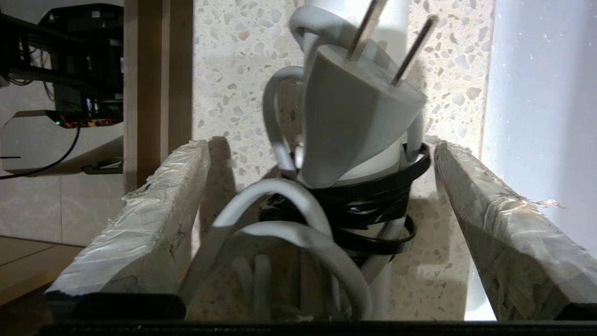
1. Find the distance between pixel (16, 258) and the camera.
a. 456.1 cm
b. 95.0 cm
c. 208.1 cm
b
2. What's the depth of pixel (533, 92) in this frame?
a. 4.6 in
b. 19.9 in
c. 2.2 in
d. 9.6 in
d
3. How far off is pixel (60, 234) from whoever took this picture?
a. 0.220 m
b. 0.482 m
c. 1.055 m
c
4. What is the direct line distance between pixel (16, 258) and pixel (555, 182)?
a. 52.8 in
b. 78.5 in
a
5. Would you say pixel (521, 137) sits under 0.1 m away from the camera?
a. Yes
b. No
b
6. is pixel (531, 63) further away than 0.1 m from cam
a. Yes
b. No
a
